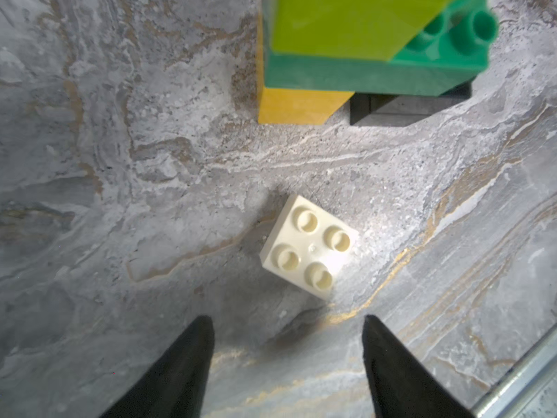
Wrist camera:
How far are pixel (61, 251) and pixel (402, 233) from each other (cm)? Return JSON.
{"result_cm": 16.1}
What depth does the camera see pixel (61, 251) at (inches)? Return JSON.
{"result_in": 4.0}
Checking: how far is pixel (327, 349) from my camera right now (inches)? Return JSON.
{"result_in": 4.8}
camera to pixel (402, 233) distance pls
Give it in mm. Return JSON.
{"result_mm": 126}
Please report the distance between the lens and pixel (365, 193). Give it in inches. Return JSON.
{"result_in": 4.8}
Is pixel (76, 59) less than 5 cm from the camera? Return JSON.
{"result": false}
